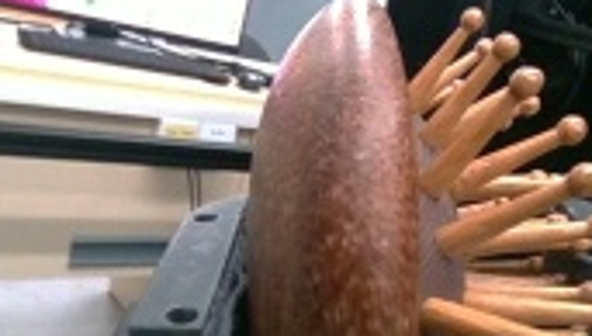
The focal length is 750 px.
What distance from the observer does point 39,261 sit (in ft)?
4.82

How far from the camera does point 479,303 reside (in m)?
0.10

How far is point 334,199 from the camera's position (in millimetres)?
80

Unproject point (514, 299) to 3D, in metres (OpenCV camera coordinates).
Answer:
(0.028, 0.017, 0.095)

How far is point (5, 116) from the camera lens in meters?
1.26

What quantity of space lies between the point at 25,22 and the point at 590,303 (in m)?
1.68

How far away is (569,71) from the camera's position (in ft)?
4.67

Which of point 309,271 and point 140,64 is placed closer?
point 309,271

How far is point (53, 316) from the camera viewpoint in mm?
1971

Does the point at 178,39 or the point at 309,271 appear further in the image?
the point at 178,39

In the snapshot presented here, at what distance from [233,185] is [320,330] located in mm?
1540

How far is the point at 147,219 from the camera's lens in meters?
1.55

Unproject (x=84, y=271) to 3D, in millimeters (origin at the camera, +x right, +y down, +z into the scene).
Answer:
(-424, 212, 1526)

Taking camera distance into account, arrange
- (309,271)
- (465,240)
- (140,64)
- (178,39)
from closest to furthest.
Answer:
(309,271) < (465,240) < (140,64) < (178,39)

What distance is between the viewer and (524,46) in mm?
1469

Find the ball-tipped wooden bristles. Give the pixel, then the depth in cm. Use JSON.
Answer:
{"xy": [510, 303], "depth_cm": 9.5}

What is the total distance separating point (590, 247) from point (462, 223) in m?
0.02

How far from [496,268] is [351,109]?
0.04 m
